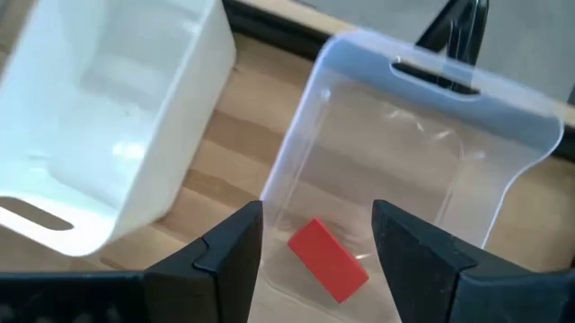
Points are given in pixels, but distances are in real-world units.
How far from the spot at <375, 163> is the spot at <530, 261>? Round it. Spell it out.
Answer: fifteen centimetres
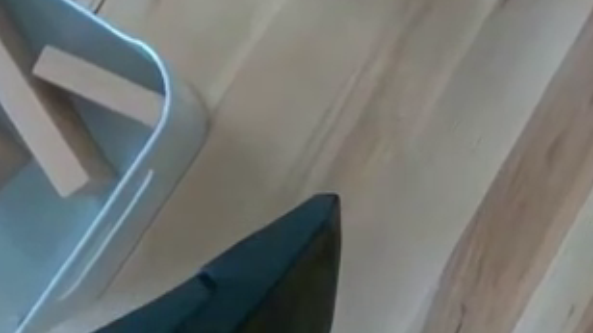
How far from the spot at <293, 272> is the spot at <62, 122>? Round it. Spell it out.
Answer: twenty-four centimetres
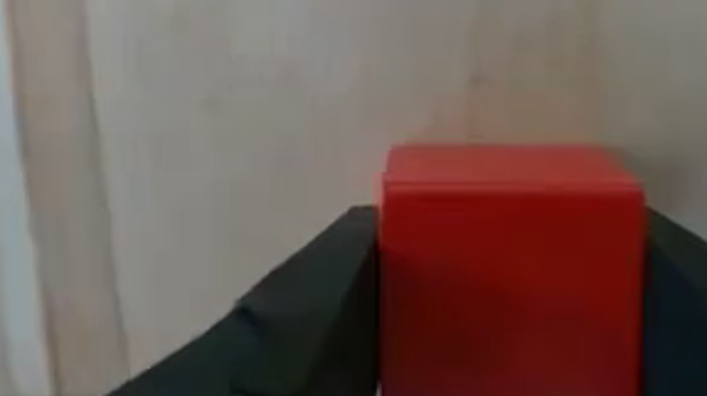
How far from the spot at <35, 200> is the spot at <235, 1>? Round it. Spell it out.
Answer: four centimetres
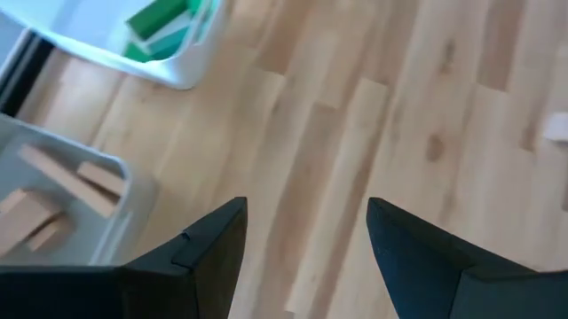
How far from the spot at <14, 211> is the spot at <473, 49>? Round it. Spell it out.
Answer: fifty-four centimetres
